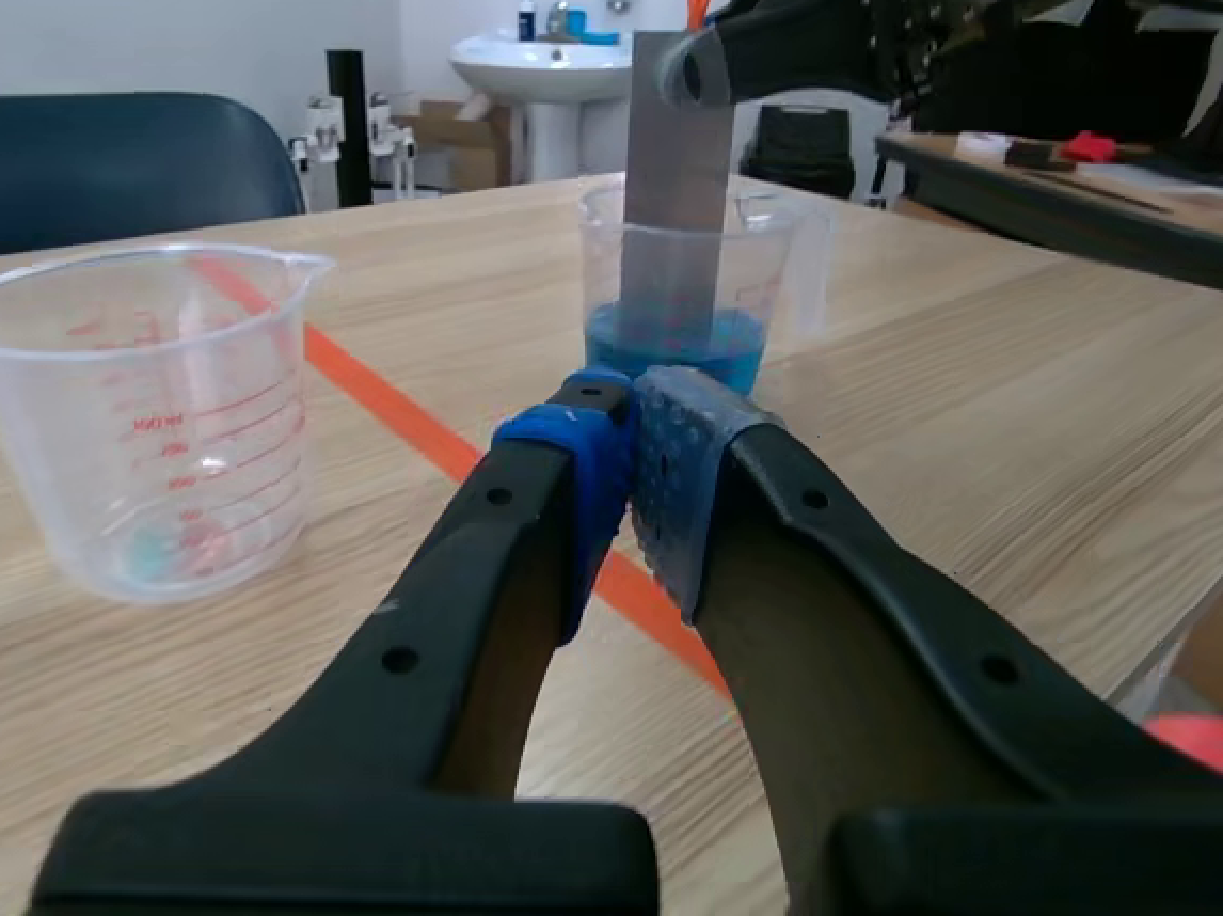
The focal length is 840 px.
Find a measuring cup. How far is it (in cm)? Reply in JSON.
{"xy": [139, 417], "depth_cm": 20.4}
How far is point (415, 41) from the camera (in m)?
2.464
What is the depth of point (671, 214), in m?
0.325
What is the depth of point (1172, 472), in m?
0.335
